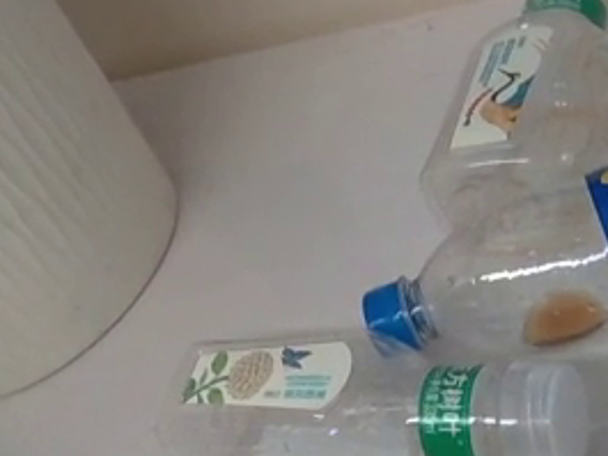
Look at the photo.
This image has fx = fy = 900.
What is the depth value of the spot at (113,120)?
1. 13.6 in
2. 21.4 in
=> 2
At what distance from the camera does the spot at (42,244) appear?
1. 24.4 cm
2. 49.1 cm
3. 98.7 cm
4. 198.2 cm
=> 2
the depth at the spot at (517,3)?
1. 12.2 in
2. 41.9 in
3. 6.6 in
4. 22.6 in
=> 4
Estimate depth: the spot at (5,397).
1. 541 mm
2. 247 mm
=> 1
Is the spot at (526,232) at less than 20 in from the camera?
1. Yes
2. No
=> 1
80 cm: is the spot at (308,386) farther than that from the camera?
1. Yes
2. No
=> 2
